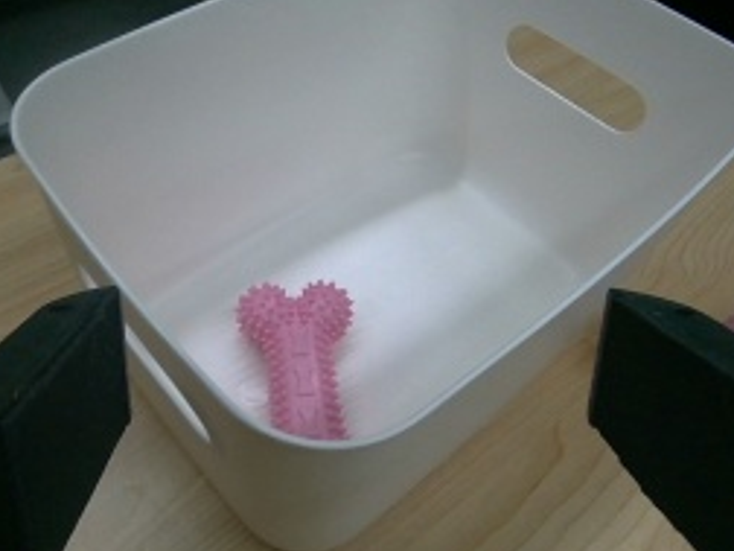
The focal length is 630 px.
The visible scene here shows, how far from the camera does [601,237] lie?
14.27 inches

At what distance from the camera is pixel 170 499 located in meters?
0.28

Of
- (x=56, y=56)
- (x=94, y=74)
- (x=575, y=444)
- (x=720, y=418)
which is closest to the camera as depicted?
(x=720, y=418)

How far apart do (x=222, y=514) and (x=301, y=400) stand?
0.06 metres

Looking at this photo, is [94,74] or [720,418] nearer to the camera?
[720,418]

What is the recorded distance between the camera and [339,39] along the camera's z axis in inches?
12.69

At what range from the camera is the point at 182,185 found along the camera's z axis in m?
0.30

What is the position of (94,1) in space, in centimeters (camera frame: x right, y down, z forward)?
(-69.8, -70.3, 156.5)

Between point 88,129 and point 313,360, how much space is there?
0.455 feet

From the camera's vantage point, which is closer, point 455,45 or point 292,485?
point 292,485

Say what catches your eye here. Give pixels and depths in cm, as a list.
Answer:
- tub (164,144): 27.8 cm
- pink spiky bone toy (307,360): 29.2 cm

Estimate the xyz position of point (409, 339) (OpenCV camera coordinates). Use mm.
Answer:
(22, 34, 343)

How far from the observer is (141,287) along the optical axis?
311 mm

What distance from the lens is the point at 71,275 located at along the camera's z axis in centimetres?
33.9

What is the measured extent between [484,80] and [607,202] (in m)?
0.10

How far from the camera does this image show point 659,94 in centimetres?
30.7

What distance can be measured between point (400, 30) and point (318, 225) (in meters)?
0.12

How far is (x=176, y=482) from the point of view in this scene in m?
0.28
